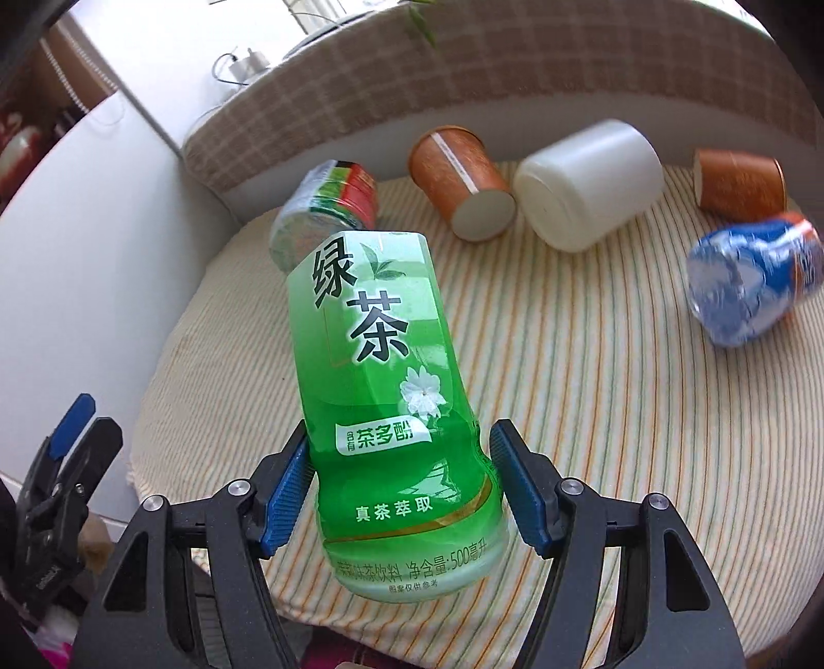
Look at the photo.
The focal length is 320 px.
**Can you measure the striped cushion @ (567, 361) to the green tea cup @ (387, 381)? [metres] Number only.**
0.118

**Please report the distance between the lens and the striped cushion. [metres] Number only.**
0.158

**will need to grip the green tea cup, how wide is it
[metres] Number only.**
0.049

